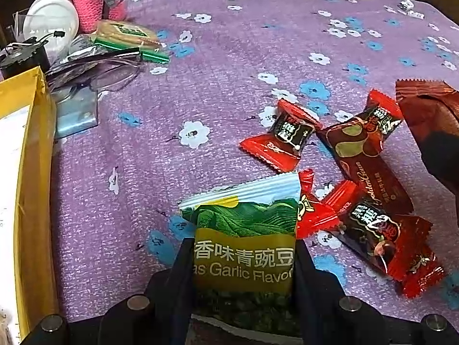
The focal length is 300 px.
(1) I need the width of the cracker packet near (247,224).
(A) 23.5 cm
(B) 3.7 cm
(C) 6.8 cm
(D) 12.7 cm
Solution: (B)
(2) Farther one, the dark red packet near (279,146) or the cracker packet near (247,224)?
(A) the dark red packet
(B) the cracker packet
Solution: (A)
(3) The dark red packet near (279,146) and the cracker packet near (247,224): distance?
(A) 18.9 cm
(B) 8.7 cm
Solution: (B)
